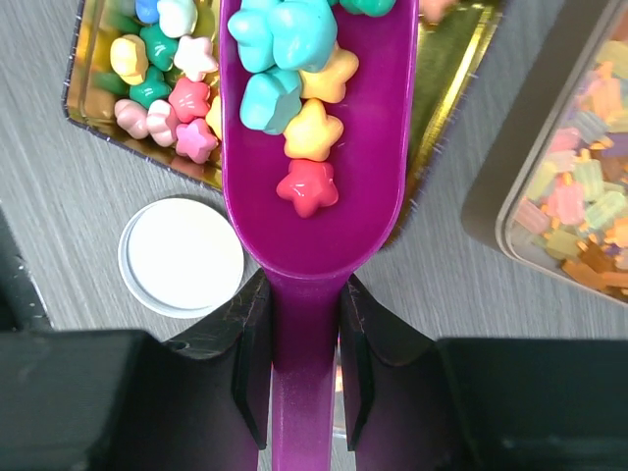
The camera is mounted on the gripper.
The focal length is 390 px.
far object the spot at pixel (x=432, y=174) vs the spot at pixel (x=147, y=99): The spot at pixel (x=432, y=174).
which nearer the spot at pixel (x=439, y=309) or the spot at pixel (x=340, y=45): The spot at pixel (x=340, y=45).
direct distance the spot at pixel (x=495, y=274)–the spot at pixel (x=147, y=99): 26.1 cm.
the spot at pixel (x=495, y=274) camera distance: 28.6 cm.
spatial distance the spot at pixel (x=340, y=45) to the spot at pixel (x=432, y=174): 16.5 cm.
